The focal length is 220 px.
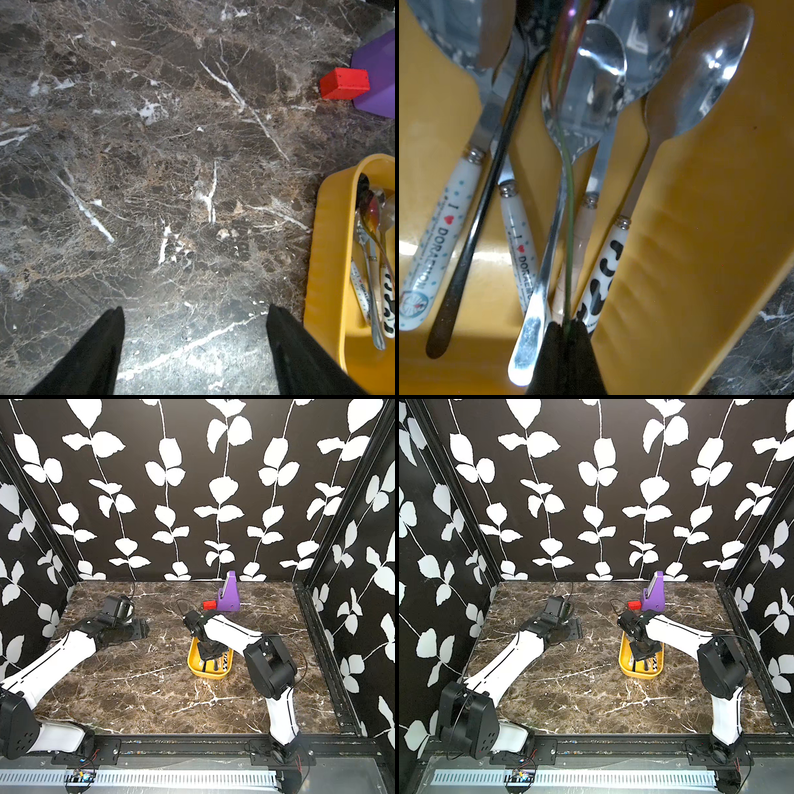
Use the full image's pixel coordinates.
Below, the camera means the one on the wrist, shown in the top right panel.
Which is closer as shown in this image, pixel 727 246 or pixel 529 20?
pixel 529 20

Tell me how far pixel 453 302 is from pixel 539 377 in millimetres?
74

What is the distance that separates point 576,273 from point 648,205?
5.5cm

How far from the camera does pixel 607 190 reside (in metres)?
0.124

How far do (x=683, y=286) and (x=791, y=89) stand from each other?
85 millimetres

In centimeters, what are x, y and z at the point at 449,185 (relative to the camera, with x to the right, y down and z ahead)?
(-6.1, -0.5, 8.4)

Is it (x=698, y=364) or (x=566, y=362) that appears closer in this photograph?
(x=566, y=362)

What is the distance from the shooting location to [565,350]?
3.00 inches

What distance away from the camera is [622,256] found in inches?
5.57

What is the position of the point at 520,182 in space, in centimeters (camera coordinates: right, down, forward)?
(-3.7, -0.7, 10.2)

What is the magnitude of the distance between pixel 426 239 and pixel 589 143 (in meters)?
0.082

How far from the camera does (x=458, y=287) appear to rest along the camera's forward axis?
103mm

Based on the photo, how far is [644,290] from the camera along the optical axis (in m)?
0.129

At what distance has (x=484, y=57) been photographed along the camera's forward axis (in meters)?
0.076

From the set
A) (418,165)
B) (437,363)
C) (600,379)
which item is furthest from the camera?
(437,363)

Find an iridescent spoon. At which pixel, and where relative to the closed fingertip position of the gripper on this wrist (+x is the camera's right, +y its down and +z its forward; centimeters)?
(570, 205), offset (0.2, -4.9, 0.8)

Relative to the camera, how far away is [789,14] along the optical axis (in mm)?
95

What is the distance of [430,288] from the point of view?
0.295 feet
